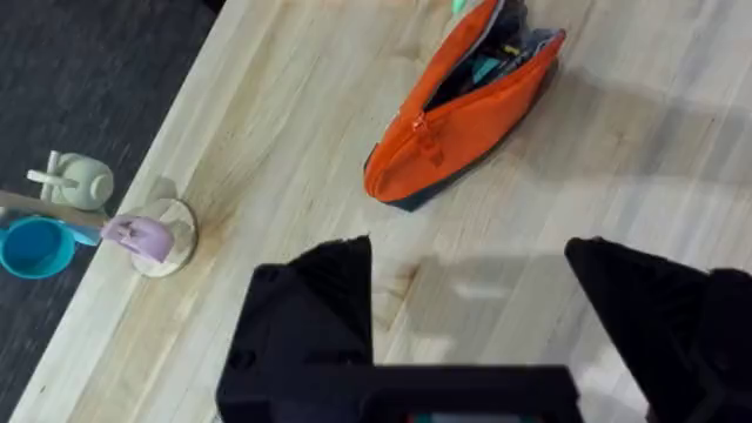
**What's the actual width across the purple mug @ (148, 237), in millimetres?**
38 mm

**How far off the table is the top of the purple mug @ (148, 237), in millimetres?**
104 mm

